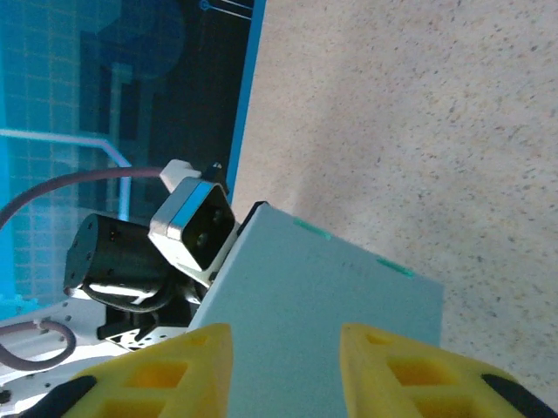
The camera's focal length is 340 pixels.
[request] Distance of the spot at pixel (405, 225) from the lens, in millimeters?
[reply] It's 307mm away.
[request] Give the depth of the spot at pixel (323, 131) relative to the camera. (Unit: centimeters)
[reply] Its depth is about 43.1cm.
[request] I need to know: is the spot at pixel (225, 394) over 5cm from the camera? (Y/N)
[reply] Y
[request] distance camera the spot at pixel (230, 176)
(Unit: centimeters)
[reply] Depth: 78.8cm.
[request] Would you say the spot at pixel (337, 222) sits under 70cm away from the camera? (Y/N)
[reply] Y
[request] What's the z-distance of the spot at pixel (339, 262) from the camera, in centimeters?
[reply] Depth: 16.8cm.
